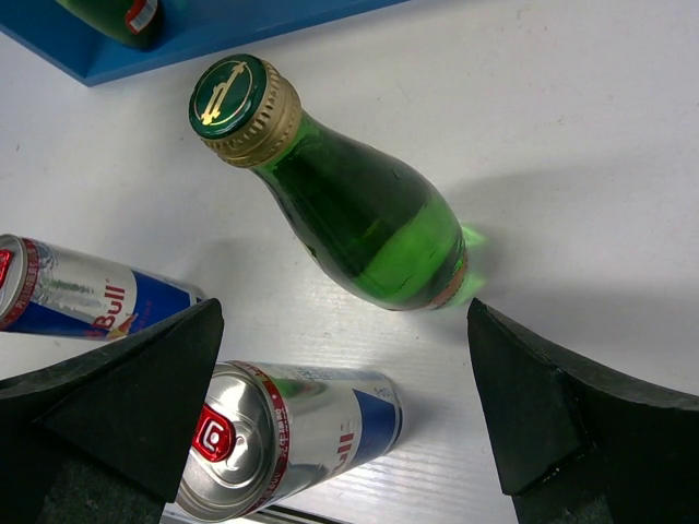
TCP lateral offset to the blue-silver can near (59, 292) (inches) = 6 left
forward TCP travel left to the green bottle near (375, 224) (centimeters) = 3
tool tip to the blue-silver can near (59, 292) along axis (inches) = 2
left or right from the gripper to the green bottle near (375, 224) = right
